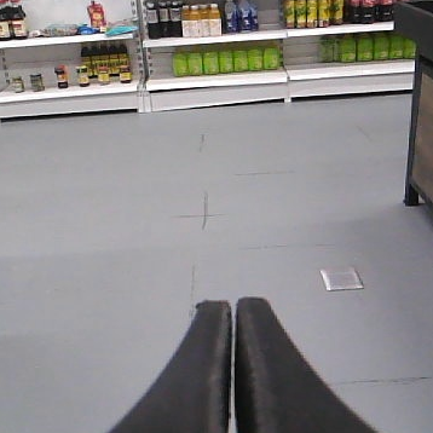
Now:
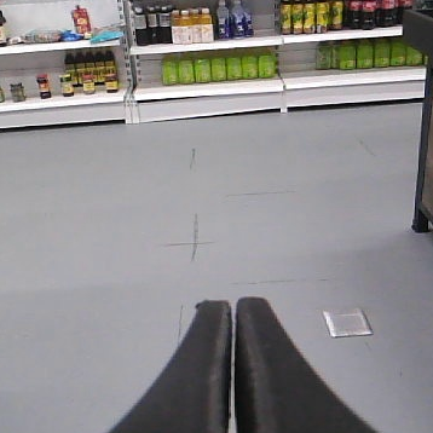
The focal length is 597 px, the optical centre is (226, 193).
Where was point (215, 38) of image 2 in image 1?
[223, 31]
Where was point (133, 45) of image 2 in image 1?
[145, 38]
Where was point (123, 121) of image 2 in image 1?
[136, 110]
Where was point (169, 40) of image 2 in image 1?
[180, 34]
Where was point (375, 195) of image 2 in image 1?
[371, 174]
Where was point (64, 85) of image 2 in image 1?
[81, 76]
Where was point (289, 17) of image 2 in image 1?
[293, 12]
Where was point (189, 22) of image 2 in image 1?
[198, 16]
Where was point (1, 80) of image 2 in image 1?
[22, 71]
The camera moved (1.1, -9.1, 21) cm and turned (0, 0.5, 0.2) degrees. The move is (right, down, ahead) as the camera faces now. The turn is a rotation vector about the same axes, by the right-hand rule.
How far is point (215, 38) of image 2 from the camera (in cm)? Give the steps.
Same point in image 1: (223, 31)
Lens distortion: small
With the camera's turn undone = (223, 31) rotated by (0, -0.5, -0.2) degrees = (217, 31)
Disparity in y = 31 - 38 = -7 px, too small to triangulate
Depth by eye ≈ 356.8 cm
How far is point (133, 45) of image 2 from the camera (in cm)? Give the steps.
Same point in image 1: (145, 38)
Lens distortion: small
With the camera's turn undone = (145, 38) rotated by (0, -0.5, -0.2) degrees = (139, 38)
Disparity in y = 38 - 45 = -7 px, too small to triangulate
Depth by eye ≈ 369.2 cm
